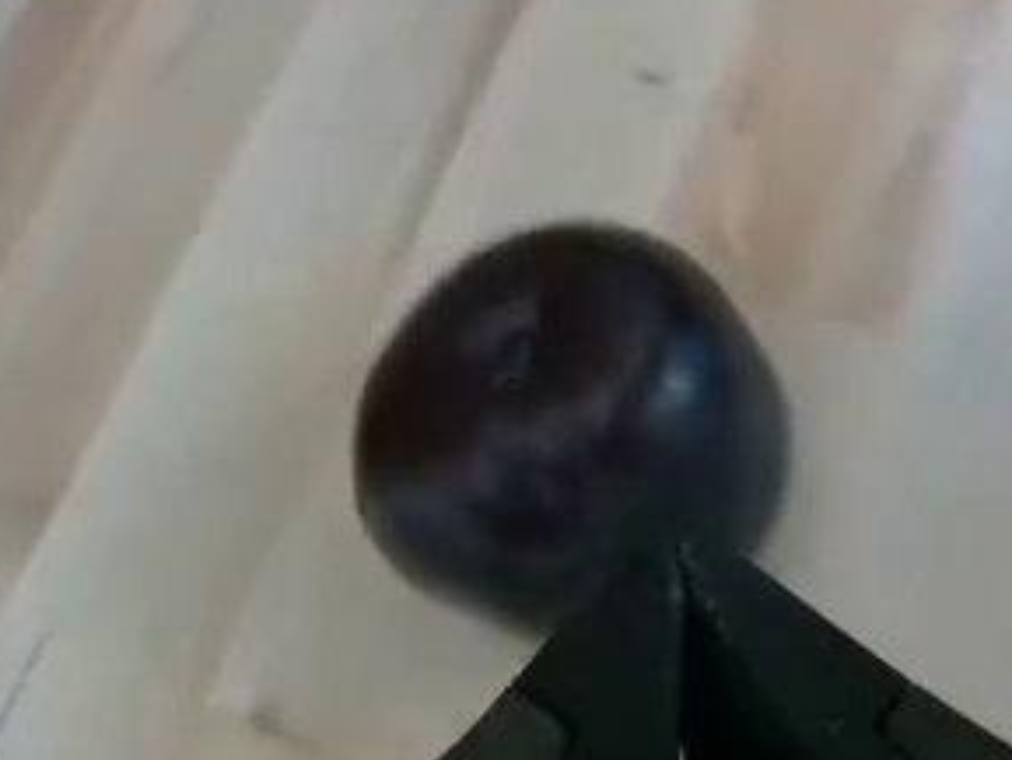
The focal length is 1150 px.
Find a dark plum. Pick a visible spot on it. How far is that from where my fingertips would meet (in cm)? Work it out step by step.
Where the fingertips would meet: pixel (697, 602), depth: about 10.9 cm
Dark plum: pixel (572, 404), depth: about 13.6 cm
Forward = object depth - fingertip depth = 13.6 - 10.9 = 2.7 cm
Right of the fingertips: about -1.2 cm
Down from the fingertips: about -1.9 cm
Total distance = sqrt(forward^2 + right^2 + down^2) = sqrt(2.7^2 + (-1.2)^2 + (-1.9)^2) = 3.5 cm
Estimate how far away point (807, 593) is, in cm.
16.9
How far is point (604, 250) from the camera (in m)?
0.146
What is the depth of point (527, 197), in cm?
20.7
